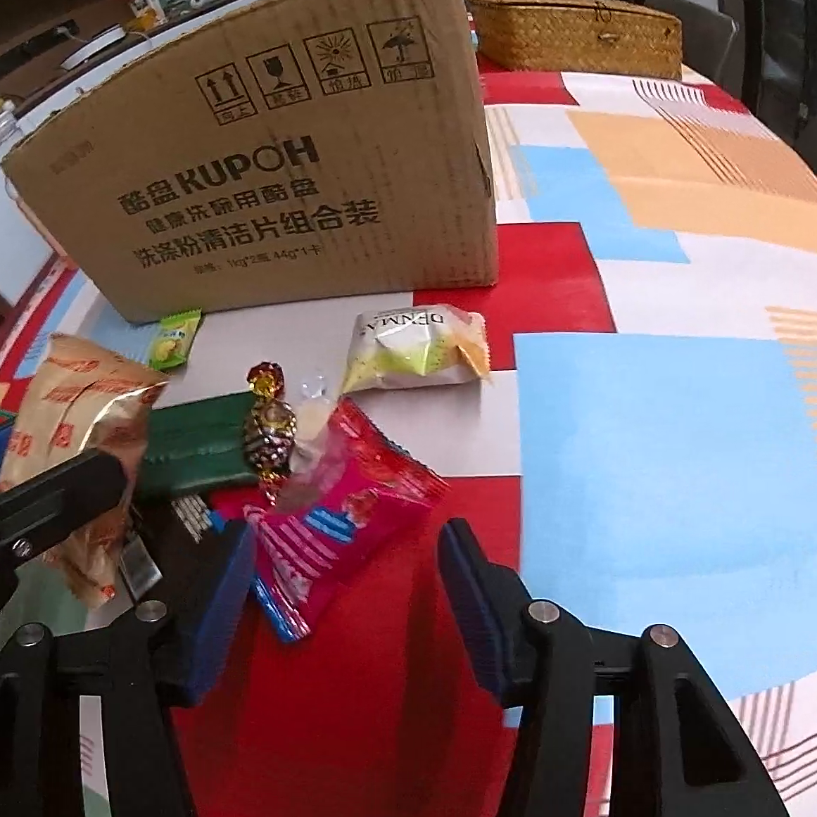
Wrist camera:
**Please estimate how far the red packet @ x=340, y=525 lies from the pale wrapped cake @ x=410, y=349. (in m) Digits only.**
0.071

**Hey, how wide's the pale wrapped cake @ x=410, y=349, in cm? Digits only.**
3.2

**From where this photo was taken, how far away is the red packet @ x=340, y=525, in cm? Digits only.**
13.2

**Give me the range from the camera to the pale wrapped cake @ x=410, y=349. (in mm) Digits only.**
162

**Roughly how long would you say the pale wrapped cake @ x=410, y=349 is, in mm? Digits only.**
58

